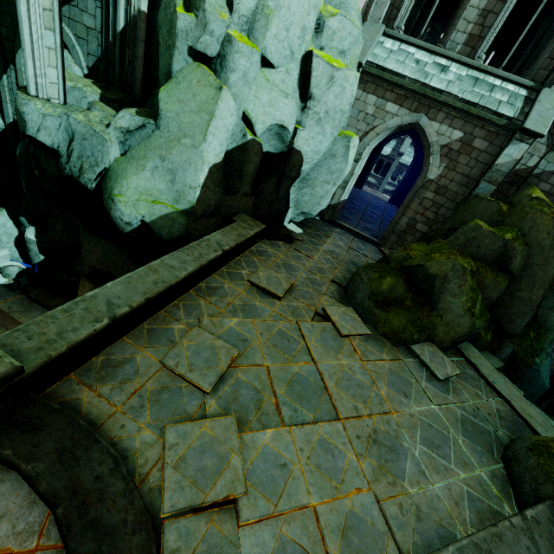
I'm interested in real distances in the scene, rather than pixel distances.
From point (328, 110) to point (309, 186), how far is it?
266 cm

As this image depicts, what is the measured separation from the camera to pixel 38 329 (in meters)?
3.75

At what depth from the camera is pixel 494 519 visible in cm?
452

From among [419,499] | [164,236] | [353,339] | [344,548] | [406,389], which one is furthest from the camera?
[164,236]

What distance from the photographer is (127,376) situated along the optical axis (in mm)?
4379

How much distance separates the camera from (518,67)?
47.8 ft

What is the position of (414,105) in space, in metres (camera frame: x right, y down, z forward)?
(5.39, -6.75, 10.88)

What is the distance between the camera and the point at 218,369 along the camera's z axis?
4.93m

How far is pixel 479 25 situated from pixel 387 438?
45.4 feet

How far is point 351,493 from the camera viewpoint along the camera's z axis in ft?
13.4

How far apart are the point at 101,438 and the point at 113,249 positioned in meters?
9.20

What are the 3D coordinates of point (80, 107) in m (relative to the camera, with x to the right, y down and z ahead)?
(-6.60, -5.68, 9.29)

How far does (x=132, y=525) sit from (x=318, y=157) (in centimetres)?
1025

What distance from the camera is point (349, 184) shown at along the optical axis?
13.0 m

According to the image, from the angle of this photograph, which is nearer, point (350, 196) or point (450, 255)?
point (450, 255)

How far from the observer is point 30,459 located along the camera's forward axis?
318cm

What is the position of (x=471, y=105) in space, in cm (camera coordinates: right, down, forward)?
(708, -626, 1009)

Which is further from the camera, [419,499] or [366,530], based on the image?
[419,499]

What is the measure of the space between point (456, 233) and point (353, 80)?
19.6 ft

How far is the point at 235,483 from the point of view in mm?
3652

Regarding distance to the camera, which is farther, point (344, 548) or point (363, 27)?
point (363, 27)

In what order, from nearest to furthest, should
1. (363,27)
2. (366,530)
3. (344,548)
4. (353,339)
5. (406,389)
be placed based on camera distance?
(344,548) < (366,530) < (406,389) < (353,339) < (363,27)

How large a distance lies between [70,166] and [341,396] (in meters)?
10.1
